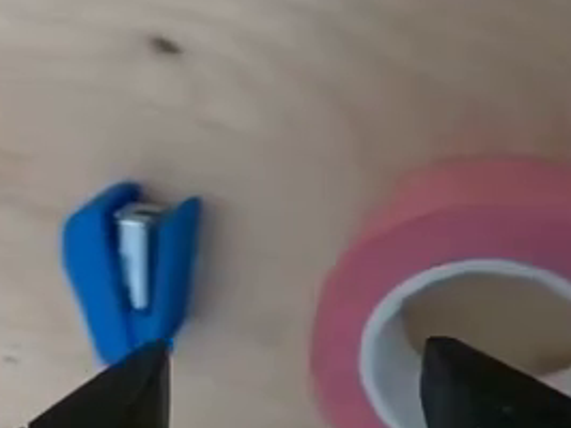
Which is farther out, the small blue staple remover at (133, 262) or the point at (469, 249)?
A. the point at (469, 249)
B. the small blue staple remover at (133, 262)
B.
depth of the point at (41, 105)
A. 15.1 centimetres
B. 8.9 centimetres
A.
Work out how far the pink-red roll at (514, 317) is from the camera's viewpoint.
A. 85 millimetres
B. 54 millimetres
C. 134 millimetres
C.
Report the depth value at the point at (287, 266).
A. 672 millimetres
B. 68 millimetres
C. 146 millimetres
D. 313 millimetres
C.
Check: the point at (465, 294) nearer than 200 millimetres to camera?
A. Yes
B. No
A.
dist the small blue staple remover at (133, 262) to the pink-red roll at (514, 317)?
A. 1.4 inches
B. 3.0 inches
B.
